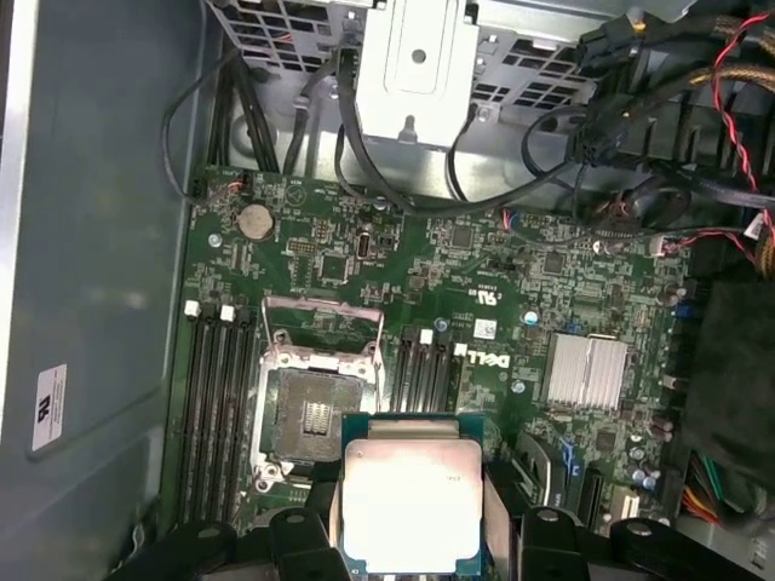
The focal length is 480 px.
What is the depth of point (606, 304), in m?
0.299
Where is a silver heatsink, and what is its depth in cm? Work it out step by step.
Pixel: (587, 369)
Edges: (547, 365), (622, 377)
Size in the image = √((622 - 547)² + (377 - 365)²) = 76 px
Physical size ≈ 4.6 cm
Distance = focal length · physical size / size in the image = 480 · 4.6 / 76 = 29.1 cm
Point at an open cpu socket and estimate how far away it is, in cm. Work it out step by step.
Pixel: (313, 415)
Edges: (254, 393), (377, 403)
Size in the image = √((377 - 254)² + (403 - 393)²) = 123 px
Physical size ≈ 7.6 cm
Distance = focal length · physical size / size in the image = 480 · 7.6 / 123 = 29.7 cm
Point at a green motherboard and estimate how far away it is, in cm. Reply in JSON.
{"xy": [484, 279], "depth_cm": 29.6}
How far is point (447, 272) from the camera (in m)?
0.295
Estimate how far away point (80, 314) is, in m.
0.191
